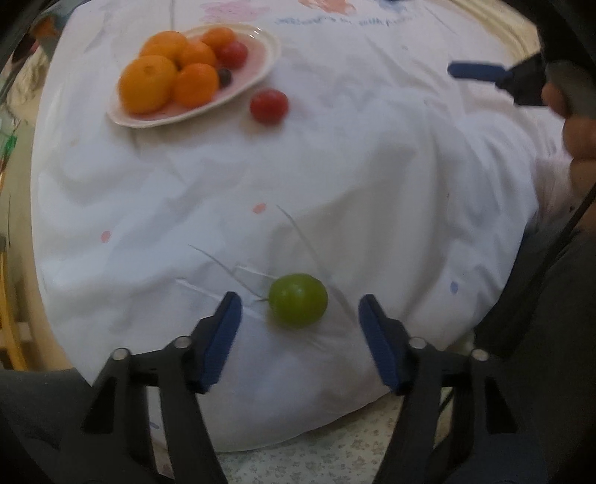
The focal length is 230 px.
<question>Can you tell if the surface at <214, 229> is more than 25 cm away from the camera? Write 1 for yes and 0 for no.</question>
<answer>0</answer>
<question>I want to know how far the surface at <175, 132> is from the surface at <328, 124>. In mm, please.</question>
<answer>132 mm.</answer>
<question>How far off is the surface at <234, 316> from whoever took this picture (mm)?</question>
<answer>101 mm.</answer>
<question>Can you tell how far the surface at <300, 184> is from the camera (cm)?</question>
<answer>15.5 cm.</answer>
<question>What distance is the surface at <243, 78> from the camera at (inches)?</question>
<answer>7.2 in.</answer>
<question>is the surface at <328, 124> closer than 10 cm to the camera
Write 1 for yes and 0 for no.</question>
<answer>0</answer>
